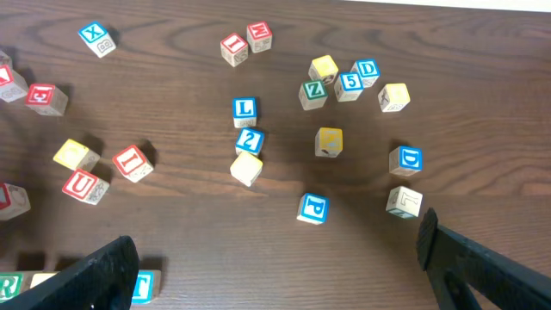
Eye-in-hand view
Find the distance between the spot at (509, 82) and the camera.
468 mm.
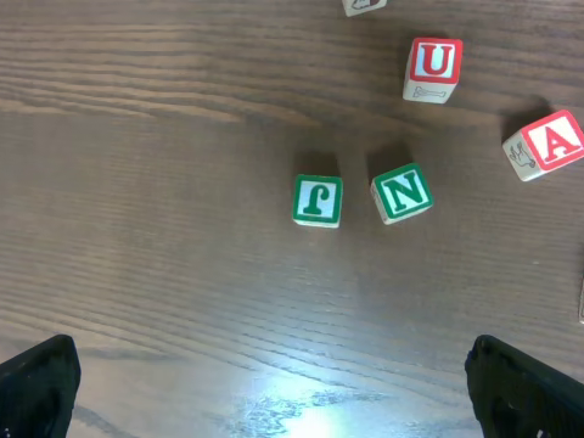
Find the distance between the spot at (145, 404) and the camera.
285 mm.
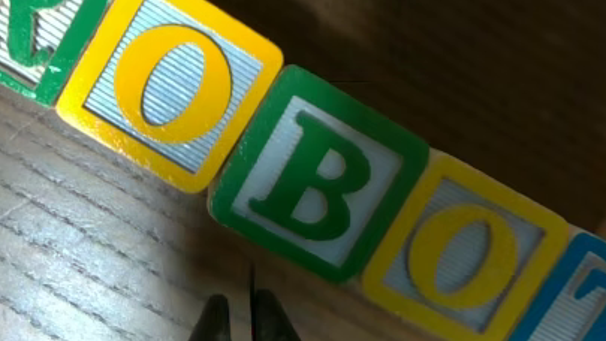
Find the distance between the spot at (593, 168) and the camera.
129 mm.
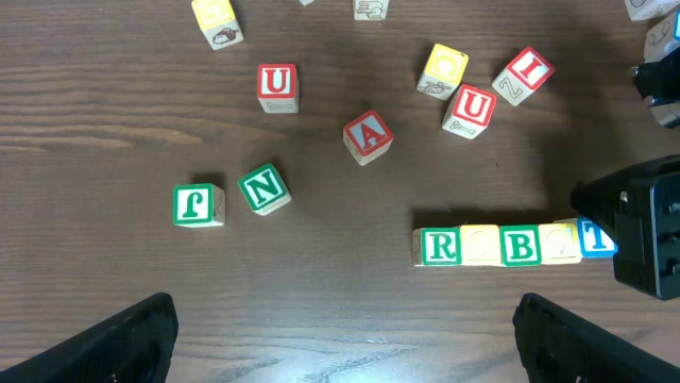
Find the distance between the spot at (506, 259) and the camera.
257 mm.
